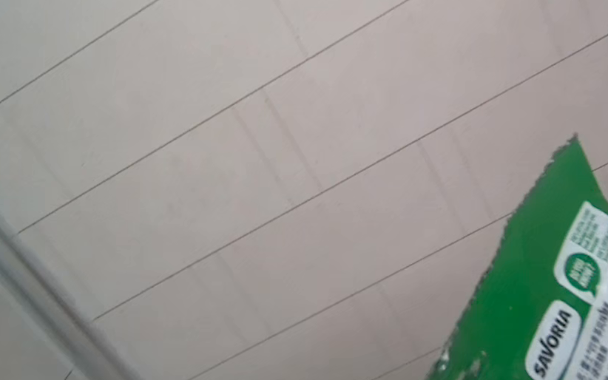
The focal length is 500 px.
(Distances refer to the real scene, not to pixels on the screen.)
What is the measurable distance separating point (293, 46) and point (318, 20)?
0.130 ft

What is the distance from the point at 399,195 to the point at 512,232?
48.1 centimetres

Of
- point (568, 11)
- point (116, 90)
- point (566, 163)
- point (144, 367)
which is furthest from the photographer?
point (144, 367)

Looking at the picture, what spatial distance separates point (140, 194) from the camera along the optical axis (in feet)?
2.125

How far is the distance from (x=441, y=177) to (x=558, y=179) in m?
0.458

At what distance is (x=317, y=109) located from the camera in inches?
22.36

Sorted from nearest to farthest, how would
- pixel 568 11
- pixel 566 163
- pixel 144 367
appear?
1. pixel 566 163
2. pixel 568 11
3. pixel 144 367

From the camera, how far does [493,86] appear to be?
0.522 m

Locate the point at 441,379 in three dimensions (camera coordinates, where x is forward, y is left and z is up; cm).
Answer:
(10.7, -3.0, -3.8)

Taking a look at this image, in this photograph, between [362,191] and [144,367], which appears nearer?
[362,191]

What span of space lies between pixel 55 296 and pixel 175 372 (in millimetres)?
201

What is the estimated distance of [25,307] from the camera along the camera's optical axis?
1.971 ft

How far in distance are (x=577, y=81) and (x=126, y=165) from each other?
53.2 cm

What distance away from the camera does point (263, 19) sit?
1.758 ft

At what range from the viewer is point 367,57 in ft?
1.748

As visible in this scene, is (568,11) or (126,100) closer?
(568,11)

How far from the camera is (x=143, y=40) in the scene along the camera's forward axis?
1.863 ft

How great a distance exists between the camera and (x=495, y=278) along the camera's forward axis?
0.116m

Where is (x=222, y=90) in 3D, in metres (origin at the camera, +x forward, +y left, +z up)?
(0.577, 0.089, 0.108)

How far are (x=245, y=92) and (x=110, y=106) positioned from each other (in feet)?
0.513

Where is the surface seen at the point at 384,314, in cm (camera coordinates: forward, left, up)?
(67.2, -11.3, -15.4)

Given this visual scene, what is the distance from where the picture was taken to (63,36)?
0.578 m

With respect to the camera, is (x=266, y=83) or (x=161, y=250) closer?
(x=266, y=83)
